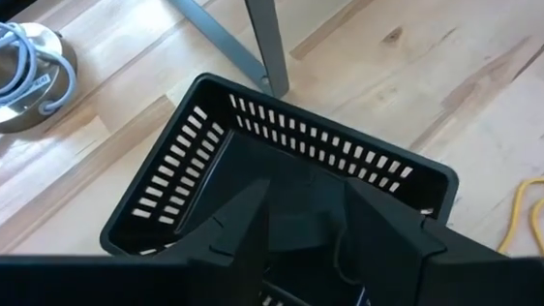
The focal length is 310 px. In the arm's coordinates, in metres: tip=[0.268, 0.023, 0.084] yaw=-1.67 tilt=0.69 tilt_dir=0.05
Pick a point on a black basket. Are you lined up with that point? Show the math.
Black basket: at (237, 137)
Spot straight below the gripper: (315, 212)
Gap right in the image ≈ -0.054 m
Gap up in the image ≈ 0.054 m
Image right, in the arm's axes = (cos(yaw), sin(yaw)) = (cos(-1.67), sin(-1.67)) = (-0.099, -0.995)
Image up, in the arm's axes = (-sin(yaw), cos(yaw)) = (0.995, -0.099)
Move = gap right × image right + gap up × image up = -0.054 × (-0.099, -0.995) + 0.054 × (0.995, -0.099) = (0.059, 0.048) m
Target = tip + move = (0.268, 0.023) + (0.059, 0.048) = (0.327, 0.071) m
Length of the move = √(0.059² + 0.048²) = 0.076 m
Lined up (within 0.02 m)? 0.076 ≥ 0.02, so no
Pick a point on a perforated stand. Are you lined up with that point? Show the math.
Perforated stand: at (268, 74)
Spot straight below the gripper: (315, 212)
Gap right in the image ≈ -0.025 m
Gap up in the image ≈ 0.082 m
Image right, in the arm's axes = (cos(yaw), sin(yaw)) = (cos(-1.67), sin(-1.67)) = (-0.099, -0.995)
Image up, in the arm's axes = (-sin(yaw), cos(yaw)) = (0.995, -0.099)
Move = gap right × image right + gap up × image up = -0.025 × (-0.099, -0.995) + 0.082 × (0.995, -0.099) = (0.084, 0.017) m
Target = tip + move = (0.268, 0.023) + (0.084, 0.017) = (0.352, 0.040) m
Length of the move = √(0.084² + 0.017²) = 0.086 m
Lined up (within 0.02 m)? 0.086 ≥ 0.02, so no
